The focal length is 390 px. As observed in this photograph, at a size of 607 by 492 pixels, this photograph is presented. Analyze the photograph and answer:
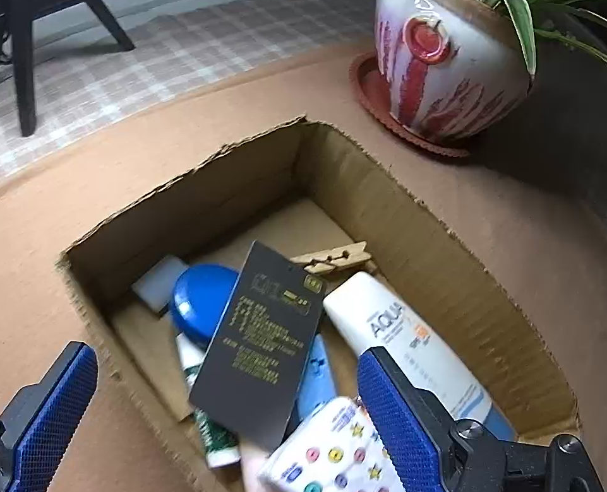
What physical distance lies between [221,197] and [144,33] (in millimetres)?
274

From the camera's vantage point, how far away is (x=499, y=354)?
21.4 cm

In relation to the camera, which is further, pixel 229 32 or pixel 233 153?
pixel 229 32

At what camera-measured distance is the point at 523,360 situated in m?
0.202

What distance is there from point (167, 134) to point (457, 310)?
9.54 inches

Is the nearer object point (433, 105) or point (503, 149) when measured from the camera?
point (433, 105)

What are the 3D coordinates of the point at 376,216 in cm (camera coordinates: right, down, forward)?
(4.5, -1.8, 23.9)

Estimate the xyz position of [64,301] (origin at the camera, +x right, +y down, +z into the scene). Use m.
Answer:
(-0.141, 0.034, 0.200)

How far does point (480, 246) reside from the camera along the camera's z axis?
29.8cm

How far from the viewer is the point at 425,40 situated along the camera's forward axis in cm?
24.5

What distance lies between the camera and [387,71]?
12.09 inches

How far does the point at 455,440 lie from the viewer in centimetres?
7.4

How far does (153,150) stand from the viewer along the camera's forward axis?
0.883 ft

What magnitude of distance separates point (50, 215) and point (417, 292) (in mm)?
250

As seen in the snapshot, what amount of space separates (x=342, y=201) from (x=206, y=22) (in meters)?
0.293

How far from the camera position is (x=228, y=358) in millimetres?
177

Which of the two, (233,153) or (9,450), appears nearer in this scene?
(9,450)

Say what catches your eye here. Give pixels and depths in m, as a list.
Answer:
- round blue case [204,306]: 0.188 m
- cardboard box [409,214]: 0.221 m
- patterned tissue pack [343,489]: 0.141 m
- white sunscreen tube [403,340]: 0.205 m
- black garment tag [258,347]: 0.187 m
- green-and-white tube [213,426]: 0.169 m
